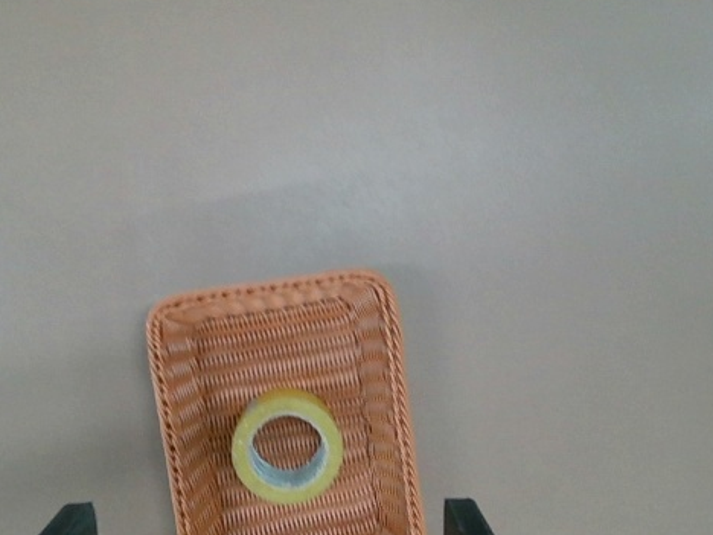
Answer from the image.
Q1. In a smallest-to-largest lineup, would putting the wicker basket seen at x=322, y=336 after the tape be a mistake?
A1. no

Q2. The tape is smaller than the wicker basket seen at x=322, y=336 in real life: false or true?
A2. true

